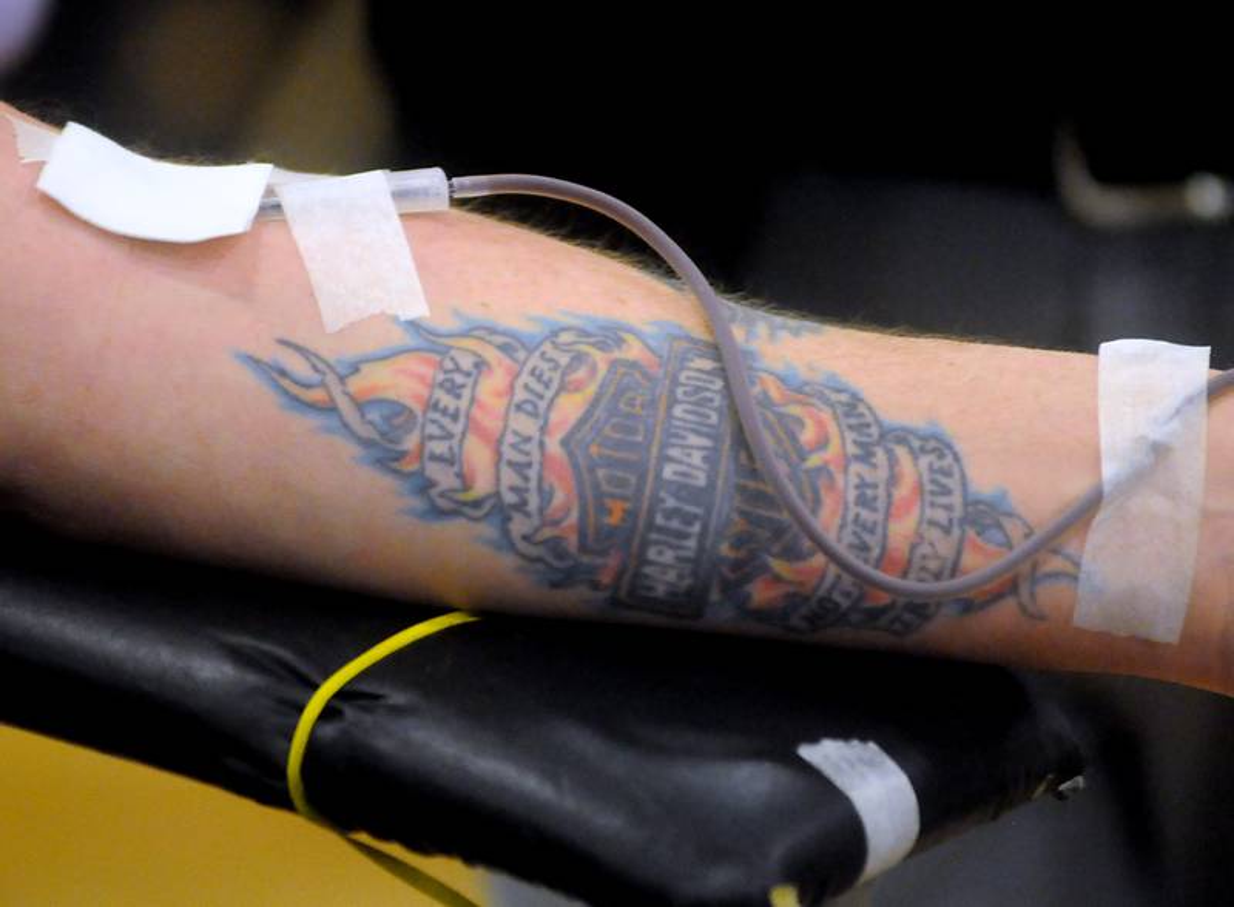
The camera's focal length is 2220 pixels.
From the adhesive tape on arm at (1146,491) to the spot at pixel (111,196) it is 0.24 m.
Measured from the camera, the adhesive tape on arm at (1146,491) is 0.49 m away.
The distance from the camera to the spot at pixel (111,196) is 0.49 m.
The spot at pixel (702,693) sits 0.47 m from the camera.
In this image, the depth of the spot at pixel (256,602) is roughly 0.48 m.
The spot at pixel (409,721) has a depth from the camera of 0.45 m.
